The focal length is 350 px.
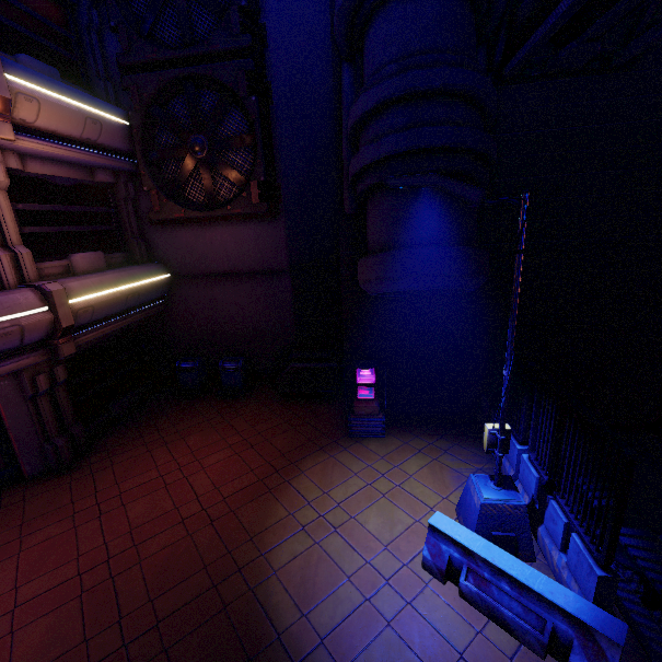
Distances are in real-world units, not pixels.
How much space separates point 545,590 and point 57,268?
39.7 ft

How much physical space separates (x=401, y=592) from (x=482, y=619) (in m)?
1.16

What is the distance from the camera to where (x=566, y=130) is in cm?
817

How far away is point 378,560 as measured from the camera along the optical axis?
6037mm

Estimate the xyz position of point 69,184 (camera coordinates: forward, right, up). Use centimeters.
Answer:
(970, -734, 411)

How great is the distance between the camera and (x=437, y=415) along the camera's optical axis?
10.1 m

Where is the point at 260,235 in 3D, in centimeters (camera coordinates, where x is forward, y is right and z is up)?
(1183, -238, 323)

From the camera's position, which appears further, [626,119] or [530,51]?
[626,119]

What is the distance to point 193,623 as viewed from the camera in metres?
5.22

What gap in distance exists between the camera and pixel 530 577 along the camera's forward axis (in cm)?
475

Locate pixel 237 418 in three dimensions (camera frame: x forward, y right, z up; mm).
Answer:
(10798, -2888, -2712)

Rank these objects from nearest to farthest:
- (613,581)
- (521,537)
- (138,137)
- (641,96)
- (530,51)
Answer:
(613,581) → (521,537) → (530,51) → (641,96) → (138,137)

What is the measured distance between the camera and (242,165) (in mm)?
10789

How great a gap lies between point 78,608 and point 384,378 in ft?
24.1

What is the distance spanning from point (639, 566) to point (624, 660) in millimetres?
1286

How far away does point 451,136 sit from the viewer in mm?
5960

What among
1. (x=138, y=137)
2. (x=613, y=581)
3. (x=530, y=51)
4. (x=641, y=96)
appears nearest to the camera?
(x=613, y=581)

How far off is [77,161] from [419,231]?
31.3 ft

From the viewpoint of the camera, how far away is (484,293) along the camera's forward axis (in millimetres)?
9175

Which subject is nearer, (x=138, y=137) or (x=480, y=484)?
(x=480, y=484)

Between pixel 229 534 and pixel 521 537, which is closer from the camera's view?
pixel 521 537

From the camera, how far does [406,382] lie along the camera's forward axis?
9.94m

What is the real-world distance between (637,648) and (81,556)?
883 cm
